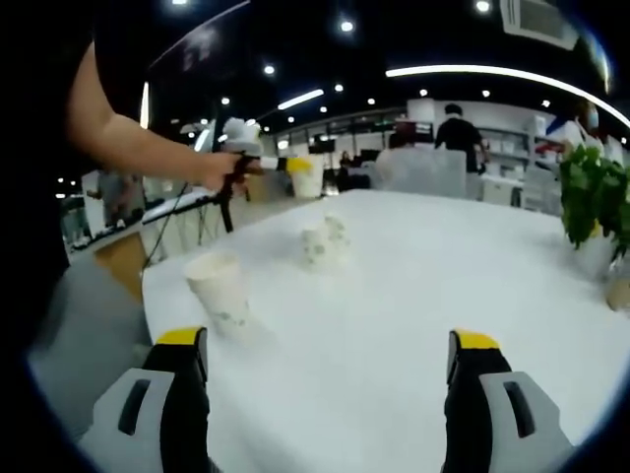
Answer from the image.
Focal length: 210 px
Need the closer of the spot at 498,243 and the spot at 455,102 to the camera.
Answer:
the spot at 498,243
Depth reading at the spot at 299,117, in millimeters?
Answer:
5174 millimeters
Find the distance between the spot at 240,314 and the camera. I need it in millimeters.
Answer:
235 millimeters
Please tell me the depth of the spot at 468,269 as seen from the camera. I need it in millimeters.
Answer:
326 millimeters
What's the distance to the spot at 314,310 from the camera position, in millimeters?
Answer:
286 millimeters
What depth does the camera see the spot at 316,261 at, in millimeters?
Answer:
385 millimeters
